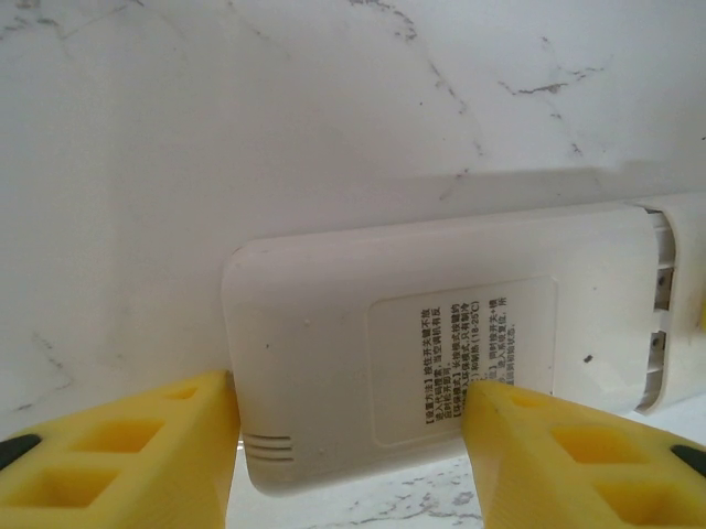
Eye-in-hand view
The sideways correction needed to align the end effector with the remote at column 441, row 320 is 17 mm right.
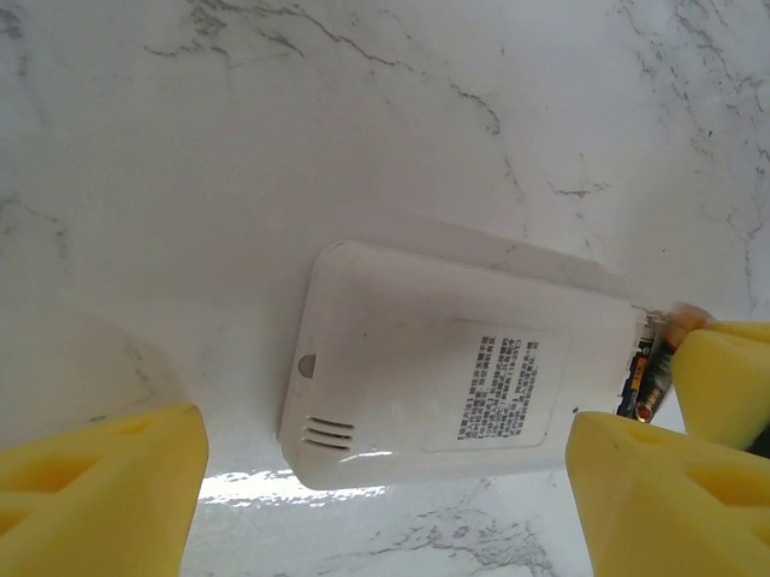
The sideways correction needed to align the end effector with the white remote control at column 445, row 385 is 13 mm right.
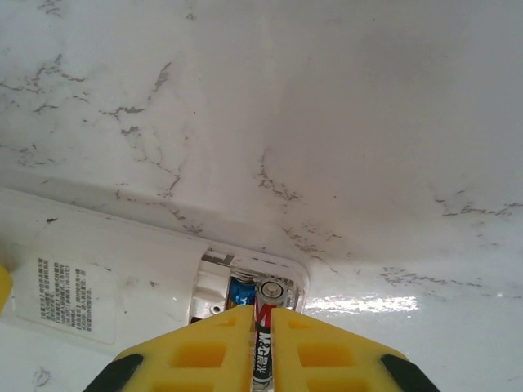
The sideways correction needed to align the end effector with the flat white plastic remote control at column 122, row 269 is 46 mm left.
